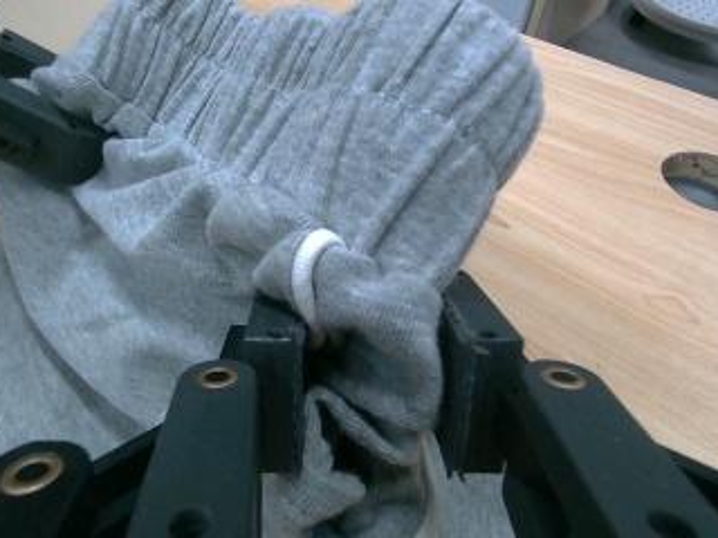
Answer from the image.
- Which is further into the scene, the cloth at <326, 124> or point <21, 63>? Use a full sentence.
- In terms of distance to the camera, between the cloth at <326, 124> and point <21, 63> the larger belongs to point <21, 63>.
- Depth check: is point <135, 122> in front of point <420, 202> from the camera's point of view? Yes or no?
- No.
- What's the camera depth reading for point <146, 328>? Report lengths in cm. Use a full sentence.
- Point <146, 328> sits 12.1 centimetres from the camera.
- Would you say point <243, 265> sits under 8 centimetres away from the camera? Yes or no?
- No.
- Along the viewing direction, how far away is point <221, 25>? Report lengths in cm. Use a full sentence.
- As far as I can tell, point <221, 25> is 12.4 centimetres from the camera.
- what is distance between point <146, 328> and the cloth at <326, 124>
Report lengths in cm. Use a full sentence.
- The real-world distance between point <146, 328> and the cloth at <326, 124> is approximately 7.1 centimetres.
